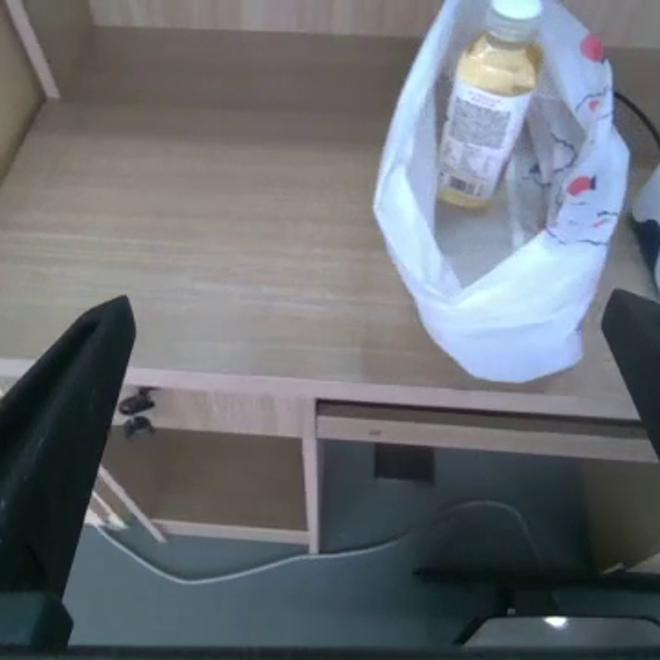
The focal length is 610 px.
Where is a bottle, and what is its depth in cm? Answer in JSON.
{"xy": [499, 65], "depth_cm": 45.6}
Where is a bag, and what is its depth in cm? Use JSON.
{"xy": [495, 329], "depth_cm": 41.1}
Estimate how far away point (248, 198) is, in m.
0.579
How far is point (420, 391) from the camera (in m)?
0.473
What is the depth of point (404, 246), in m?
0.400
